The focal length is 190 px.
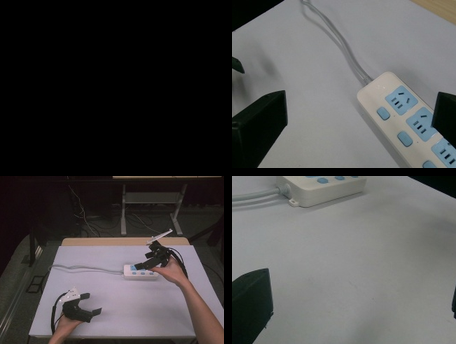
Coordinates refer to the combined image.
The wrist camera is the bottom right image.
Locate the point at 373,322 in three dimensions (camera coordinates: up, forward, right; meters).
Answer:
(-0.058, 0.170, 0.028)

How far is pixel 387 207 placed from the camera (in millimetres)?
356

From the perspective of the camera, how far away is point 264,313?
77 millimetres

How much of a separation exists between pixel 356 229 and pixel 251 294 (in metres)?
0.218

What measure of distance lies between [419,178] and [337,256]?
53.4 centimetres

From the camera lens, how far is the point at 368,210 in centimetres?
32.5

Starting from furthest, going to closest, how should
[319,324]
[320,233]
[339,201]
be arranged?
[339,201], [320,233], [319,324]

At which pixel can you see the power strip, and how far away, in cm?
[320,183], 28.7 cm

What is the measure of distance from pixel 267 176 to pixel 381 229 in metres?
0.214

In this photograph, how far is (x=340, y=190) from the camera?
0.319 metres

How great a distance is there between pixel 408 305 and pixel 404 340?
4.0 cm

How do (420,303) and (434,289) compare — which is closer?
(420,303)

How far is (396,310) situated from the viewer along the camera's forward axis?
186 millimetres

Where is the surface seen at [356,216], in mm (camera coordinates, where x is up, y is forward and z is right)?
(69, 300, 21)

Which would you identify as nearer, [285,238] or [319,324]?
[319,324]

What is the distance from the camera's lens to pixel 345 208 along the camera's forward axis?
0.310m

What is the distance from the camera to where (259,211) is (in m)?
0.244

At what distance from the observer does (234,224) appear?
21.5cm
